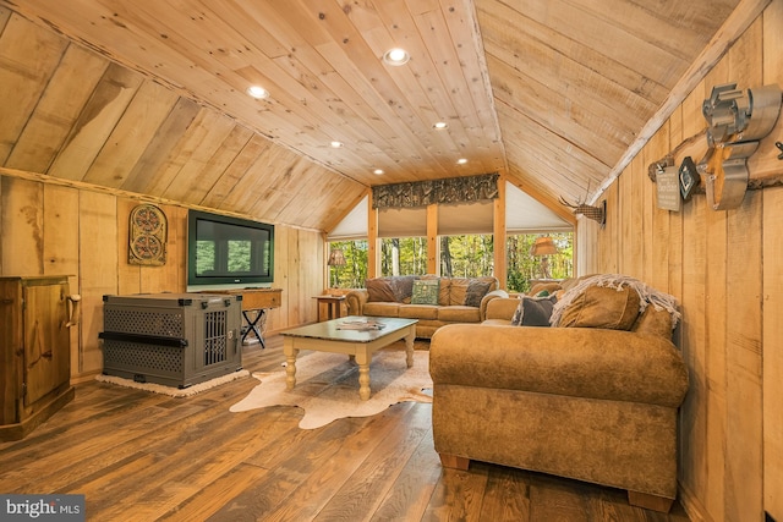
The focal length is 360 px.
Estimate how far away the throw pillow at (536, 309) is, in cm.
217.2
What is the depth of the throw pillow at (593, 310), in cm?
165.6
